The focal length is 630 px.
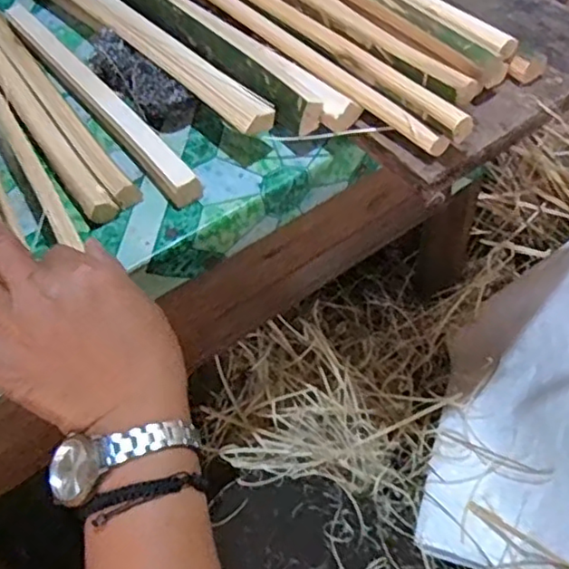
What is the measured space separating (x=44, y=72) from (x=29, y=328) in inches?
11.54

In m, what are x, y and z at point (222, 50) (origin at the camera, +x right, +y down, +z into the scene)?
(-0.046, -0.172, 0.461)

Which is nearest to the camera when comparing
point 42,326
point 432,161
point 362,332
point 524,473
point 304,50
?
point 42,326

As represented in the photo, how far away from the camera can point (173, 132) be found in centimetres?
46.1

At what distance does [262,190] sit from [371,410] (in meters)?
0.298

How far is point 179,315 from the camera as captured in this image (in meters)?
0.452

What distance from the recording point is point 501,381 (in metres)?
0.636

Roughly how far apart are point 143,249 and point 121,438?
0.134 meters

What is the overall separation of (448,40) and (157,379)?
0.962 ft

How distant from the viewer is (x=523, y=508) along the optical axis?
53.7 centimetres

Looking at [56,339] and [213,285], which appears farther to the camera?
[213,285]

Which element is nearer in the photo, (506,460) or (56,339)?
(56,339)

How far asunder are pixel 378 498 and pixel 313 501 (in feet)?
0.210

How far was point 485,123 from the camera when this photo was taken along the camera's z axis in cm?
41.6

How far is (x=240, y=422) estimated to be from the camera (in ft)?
2.075

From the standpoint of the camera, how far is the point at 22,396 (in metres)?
0.303

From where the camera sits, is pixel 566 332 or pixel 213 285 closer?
pixel 213 285

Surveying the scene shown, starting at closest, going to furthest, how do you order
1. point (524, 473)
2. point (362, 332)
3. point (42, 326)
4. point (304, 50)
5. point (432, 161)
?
point (42, 326) → point (432, 161) → point (304, 50) → point (524, 473) → point (362, 332)

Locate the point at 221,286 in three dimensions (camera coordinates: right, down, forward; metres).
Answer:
(-0.046, 0.002, 0.463)

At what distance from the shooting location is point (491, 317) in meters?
0.678

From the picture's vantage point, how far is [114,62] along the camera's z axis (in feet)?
1.558

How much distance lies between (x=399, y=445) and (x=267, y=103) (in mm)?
350

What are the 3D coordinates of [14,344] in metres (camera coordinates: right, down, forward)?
(-0.126, 0.028, 0.296)
